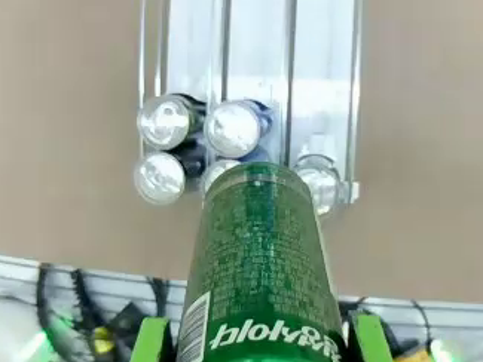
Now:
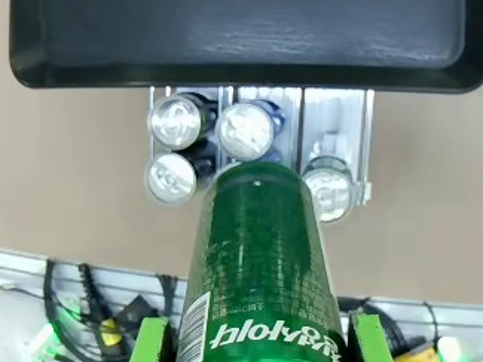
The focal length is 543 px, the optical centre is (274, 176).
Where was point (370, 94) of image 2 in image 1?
[356, 94]
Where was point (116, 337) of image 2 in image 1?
[109, 344]
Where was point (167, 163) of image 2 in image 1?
[156, 163]
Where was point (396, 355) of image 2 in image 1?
[393, 355]
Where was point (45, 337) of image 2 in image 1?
[38, 344]
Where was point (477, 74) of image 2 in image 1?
moved
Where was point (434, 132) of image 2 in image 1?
[421, 132]
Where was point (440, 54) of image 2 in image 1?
moved
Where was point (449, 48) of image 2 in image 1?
moved
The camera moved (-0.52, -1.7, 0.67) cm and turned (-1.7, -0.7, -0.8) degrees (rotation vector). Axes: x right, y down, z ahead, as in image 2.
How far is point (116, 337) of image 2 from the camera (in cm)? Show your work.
Match in image 1: (109, 344)
Lens distortion: too large to triangulate
Estimated depth ~ 83.3 cm
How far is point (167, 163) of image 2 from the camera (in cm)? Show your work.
Match in image 1: (156, 163)
Lens distortion: small
Corrected for the turn = (156, 163) rotated by (1.7, 0.7, 0.8) degrees = (163, 145)
Parallax in y = 145 - 163 = -18 px
Pixels from centre = 145 - 176 = -31 px
Depth = (focal length * move down - pixels from centre * move ahead) / parallax = (543 * (-1.7) - (-31) * 0.67) / (-18) = (-923.1 - (-20.77)) / (-18) = -902.33 / (-18) = 50.1 cm
